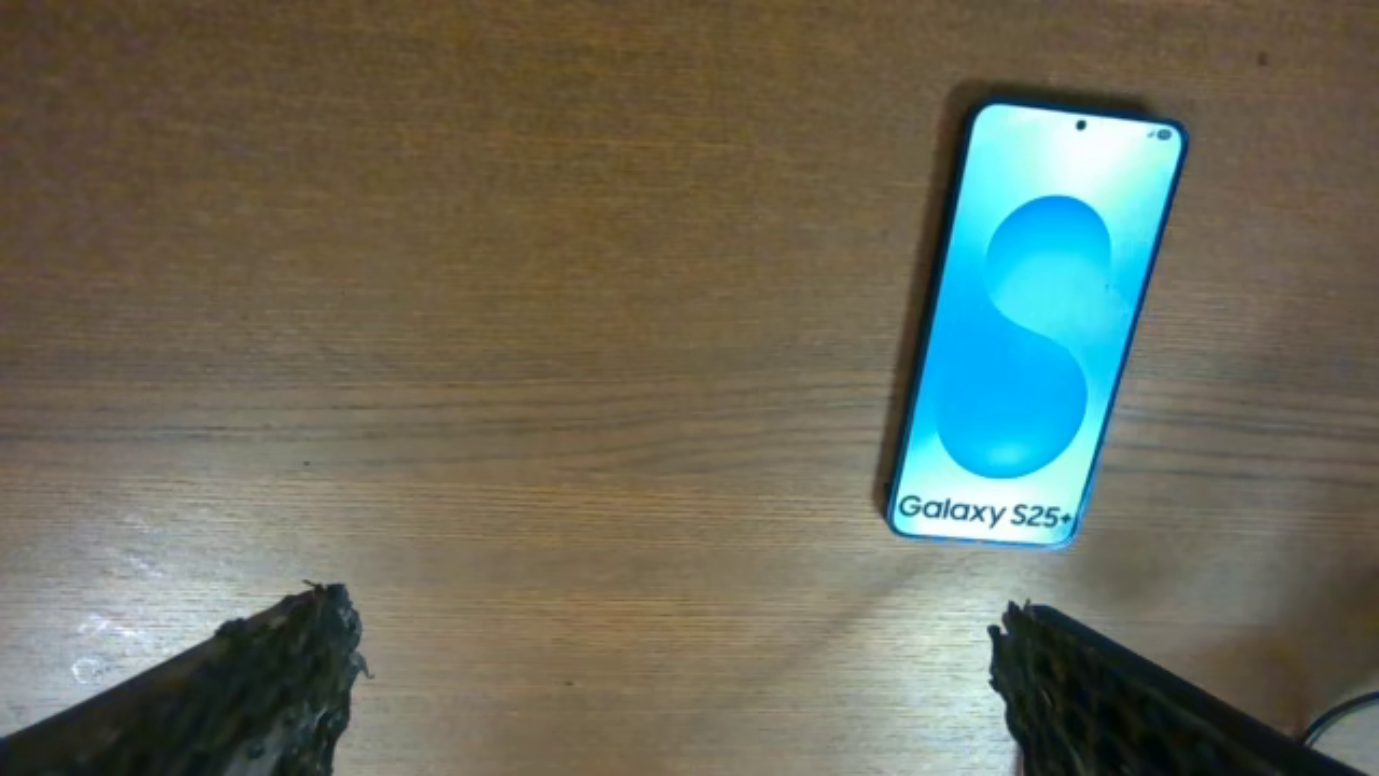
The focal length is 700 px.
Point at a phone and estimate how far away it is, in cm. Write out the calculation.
Pixel: (1069, 171)
Opposite edges: (981, 540), (1083, 110)
Size in the image = √((1083 − 981)² + (540 − 110)²) = 442 px
Actual size ≈ 15.6 cm
Distance from the camera = focal length × actual size / size in the image = 700 × 15.6 / 442 = 24.7 cm
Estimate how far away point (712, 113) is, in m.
0.230
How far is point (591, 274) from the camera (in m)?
0.242
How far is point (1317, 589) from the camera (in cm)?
29.4
